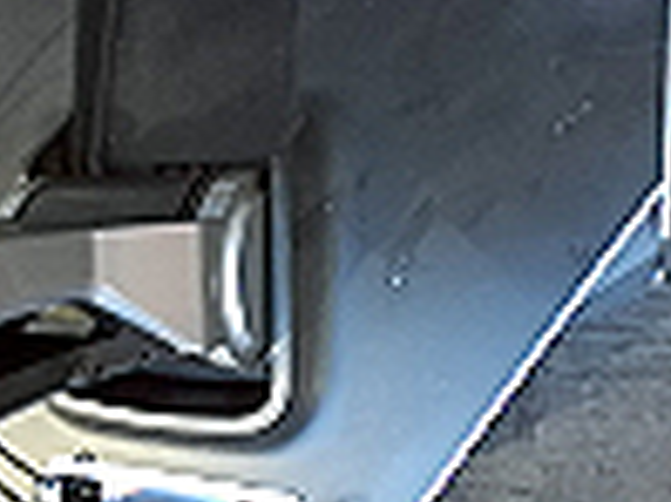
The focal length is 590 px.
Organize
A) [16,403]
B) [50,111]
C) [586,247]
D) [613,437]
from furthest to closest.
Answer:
[613,437]
[50,111]
[586,247]
[16,403]

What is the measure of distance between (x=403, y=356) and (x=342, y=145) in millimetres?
146

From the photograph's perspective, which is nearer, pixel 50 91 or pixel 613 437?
pixel 50 91

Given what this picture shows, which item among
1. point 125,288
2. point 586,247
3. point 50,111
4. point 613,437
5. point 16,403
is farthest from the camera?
point 613,437

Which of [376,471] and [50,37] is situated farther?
[50,37]

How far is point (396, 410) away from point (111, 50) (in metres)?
0.37

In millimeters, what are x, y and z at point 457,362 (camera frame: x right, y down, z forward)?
(78, 72, 386)

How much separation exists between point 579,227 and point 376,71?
164 millimetres

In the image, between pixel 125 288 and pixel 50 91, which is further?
pixel 50 91

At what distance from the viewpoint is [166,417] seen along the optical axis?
0.41m

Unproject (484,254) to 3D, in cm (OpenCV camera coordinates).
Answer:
(9.4, 0.2, 38.3)

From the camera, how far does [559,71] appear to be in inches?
14.69

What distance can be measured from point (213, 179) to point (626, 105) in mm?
251

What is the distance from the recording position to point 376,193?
1.312 feet

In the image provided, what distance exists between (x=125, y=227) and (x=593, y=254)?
0.889 ft

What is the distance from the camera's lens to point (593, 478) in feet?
2.20

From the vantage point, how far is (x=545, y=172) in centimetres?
37.5

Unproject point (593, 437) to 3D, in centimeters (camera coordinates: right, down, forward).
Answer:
(28.1, 20.5, 66.1)

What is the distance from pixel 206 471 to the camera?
1.398 feet

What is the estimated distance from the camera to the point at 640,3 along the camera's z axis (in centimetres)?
36.2

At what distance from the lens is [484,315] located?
0.38m

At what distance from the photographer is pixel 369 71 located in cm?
40.3

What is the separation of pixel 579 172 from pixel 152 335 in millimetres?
268
